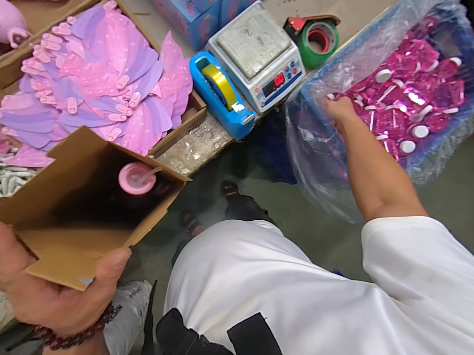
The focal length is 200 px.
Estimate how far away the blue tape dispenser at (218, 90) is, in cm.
48.6
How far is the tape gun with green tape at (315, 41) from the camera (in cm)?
55.3
